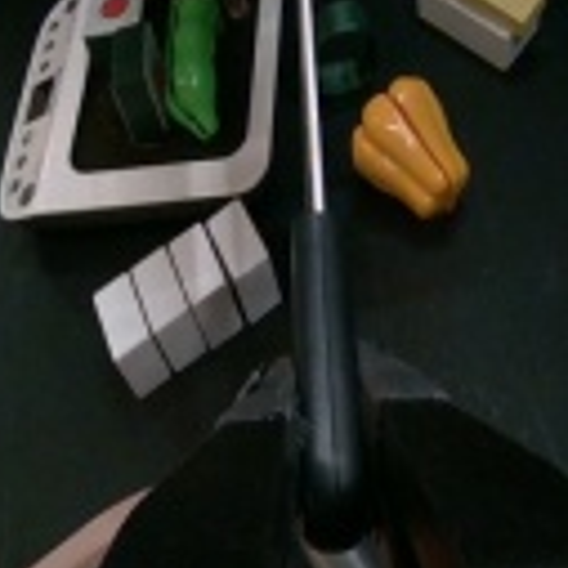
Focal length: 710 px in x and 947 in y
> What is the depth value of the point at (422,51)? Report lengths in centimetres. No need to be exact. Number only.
45
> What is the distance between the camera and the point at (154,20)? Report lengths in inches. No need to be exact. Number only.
19
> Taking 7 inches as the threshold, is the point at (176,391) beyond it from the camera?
Yep
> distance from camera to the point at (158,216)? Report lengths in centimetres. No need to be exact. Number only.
44
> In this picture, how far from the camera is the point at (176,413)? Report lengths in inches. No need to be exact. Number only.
15
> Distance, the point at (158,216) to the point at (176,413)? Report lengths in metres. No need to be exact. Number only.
0.10
